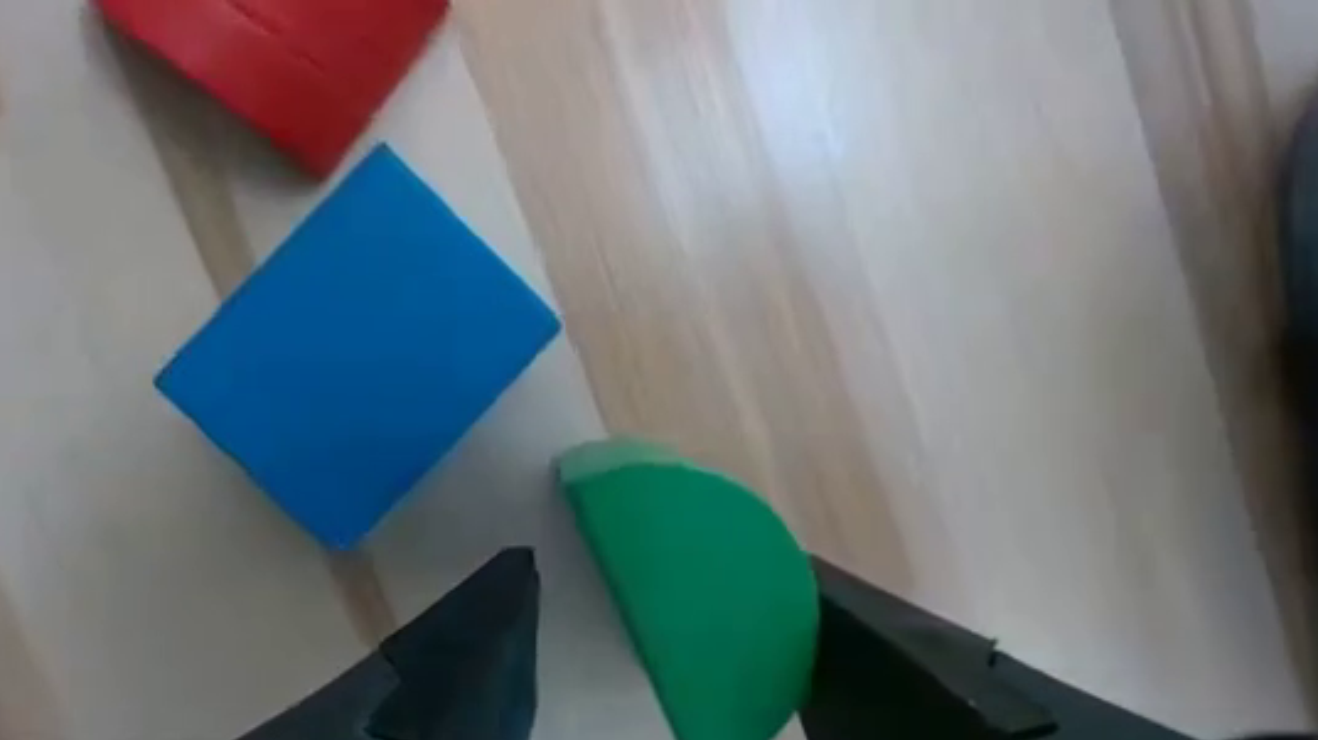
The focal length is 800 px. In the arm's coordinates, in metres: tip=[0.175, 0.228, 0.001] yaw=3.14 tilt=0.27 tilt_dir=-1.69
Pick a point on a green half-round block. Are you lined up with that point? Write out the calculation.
Green half-round block: pixel (699, 593)
Where the gripper would land: (662, 584)
Error right in the image ≈ 0.001 m
Error up in the image ≈ 0.005 m
Image right, in the arm's axes = (cos(yaw), sin(yaw)) = (cos(3.14), sin(3.14)) = (-1.000, 0.002)
Image up, in the arm's axes = (-sin(yaw), cos(yaw)) = (-0.002, -1.000)
Move = error right × image right + error up × image up = 0.001 × (-1.000, 0.002) + 0.005 × (-0.002, -1.000) = (-0.001, -0.005) m
Goal = tip + move = (0.175, 0.228) + (-0.001, -0.005) = (0.174, 0.223) m
Length of the move = √((-0.001)² + (-0.005)²) = 0.005 m
Lined up (within 0.02 m)? 0.005 < 0.02, so yes
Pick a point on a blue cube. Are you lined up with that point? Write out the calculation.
Blue cube: pixel (360, 342)
Where the gripper would land: (662, 584)
Error right in the image ≈ -0.037 m
Error up in the image ≈ 0.032 m
Image right, in the arm's axes = (cos(yaw), sin(yaw)) = (cos(3.14), sin(3.14)) = (-1.000, 0.002)
Image up, in the arm's axes = (-sin(yaw), cos(yaw)) = (-0.002, -1.000)
Move = error right × image right + error up × image up = -0.037 × (-1.000, 0.002) + 0.032 × (-0.002, -1.000) = (0.037, -0.032) m
Goal = tip + move = (0.175, 0.228) + (0.037, -0.032) = (0.212, 0.196) m
Length of the move = √(0.037² + (-0.032)²) = 0.049 m
Lined up (within 0.02 m)? 0.049 ≥ 0.02, so no
